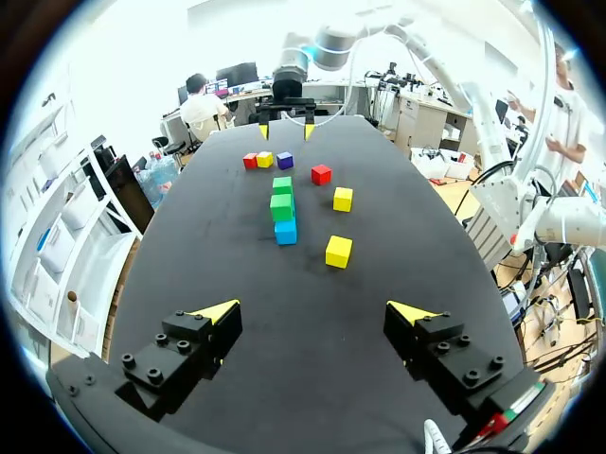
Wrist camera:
[request] Ignore everything else; how wide is the yellow cube at (x=339, y=246) (metres)? Round it. Tell me briefly.
[reply] The yellow cube at (x=339, y=246) is approximately 0.03 m in width.
[request] distance between the red cube at (x=320, y=172) and the yellow cube at (x=339, y=246) (metres)? Round it. Answer in a sentence.
[reply] The yellow cube at (x=339, y=246) lies at a distance from the red cube at (x=320, y=172) of about 0.19 m.
[request] The purple cube at (x=285, y=158) and the green cube at (x=280, y=205): distance (metres)? Round it. Answer in a sentence.
[reply] A straight line from the purple cube at (x=285, y=158) to the green cube at (x=280, y=205) would be 0.21 m long.
[request] Give me the range from the camera to the yellow cube at (x=339, y=246). (in metres) Round it. Answer in a sentence.
[reply] The camera is separated from the yellow cube at (x=339, y=246) by 0.27 m.
